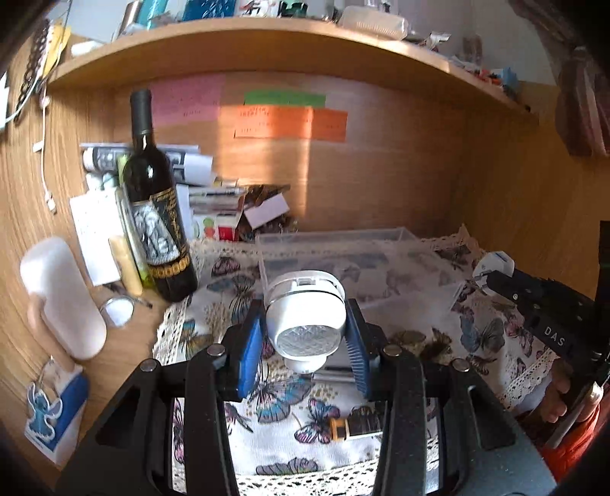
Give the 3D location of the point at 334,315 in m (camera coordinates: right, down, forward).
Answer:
(0.013, 0.030, 0.100)

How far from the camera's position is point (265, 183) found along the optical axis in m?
0.430

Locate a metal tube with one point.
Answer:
[332,376]

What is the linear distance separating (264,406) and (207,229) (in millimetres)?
257

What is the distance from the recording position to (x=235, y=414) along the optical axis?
0.172 meters

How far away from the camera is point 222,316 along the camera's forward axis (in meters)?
0.279

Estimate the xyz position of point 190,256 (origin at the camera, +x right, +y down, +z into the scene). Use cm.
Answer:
(-16.3, 1.3, 30.4)

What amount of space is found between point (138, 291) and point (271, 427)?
0.926ft

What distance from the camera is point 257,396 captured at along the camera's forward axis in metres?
0.194

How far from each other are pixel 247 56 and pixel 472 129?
494 mm

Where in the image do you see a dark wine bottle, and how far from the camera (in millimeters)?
(156, 206), 229 millimeters

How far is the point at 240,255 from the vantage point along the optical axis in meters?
0.364

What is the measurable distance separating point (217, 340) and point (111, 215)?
23.9 centimetres

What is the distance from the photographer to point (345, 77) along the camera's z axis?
334 millimetres

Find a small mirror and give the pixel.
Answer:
[116, 309]

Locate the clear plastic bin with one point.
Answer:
(332, 248)

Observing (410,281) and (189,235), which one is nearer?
(189,235)

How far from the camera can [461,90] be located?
0.746ft

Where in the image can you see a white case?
[61, 298]

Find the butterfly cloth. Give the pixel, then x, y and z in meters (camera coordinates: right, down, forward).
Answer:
(282,405), at (-0.022, 0.153, 0.189)

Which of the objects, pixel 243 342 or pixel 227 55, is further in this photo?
pixel 227 55

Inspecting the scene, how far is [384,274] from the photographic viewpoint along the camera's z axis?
1.260ft

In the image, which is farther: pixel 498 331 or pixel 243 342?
pixel 498 331
